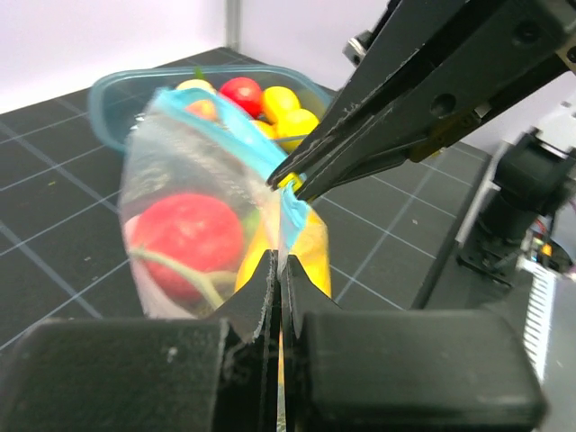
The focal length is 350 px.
Which object has the greater depth, the surface at (326, 49) or the surface at (336, 283)?

the surface at (326, 49)

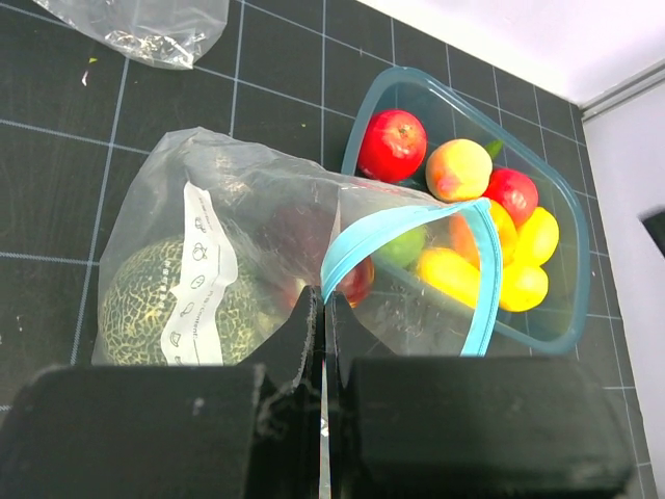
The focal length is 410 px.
Which object has the greater depth, the surface at (85, 361) or the surface at (110, 40)?

the surface at (110, 40)

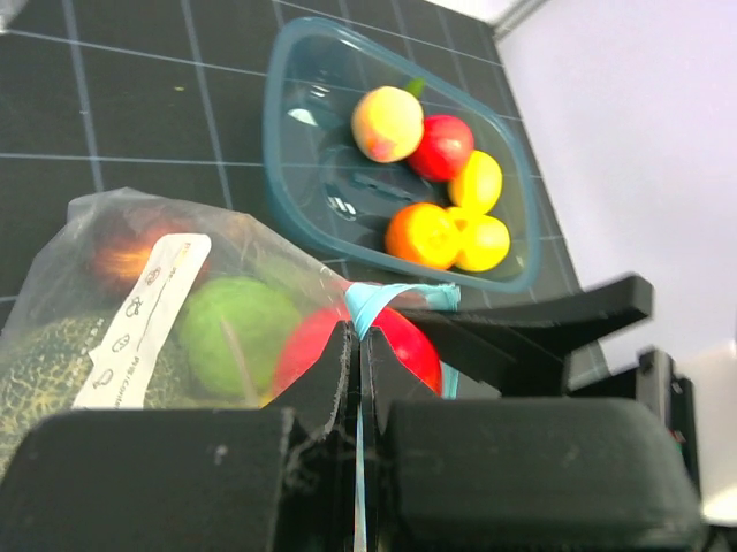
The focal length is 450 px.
Which object has the greater depth, the surface at (593, 406) or the surface at (623, 223)?

the surface at (623, 223)

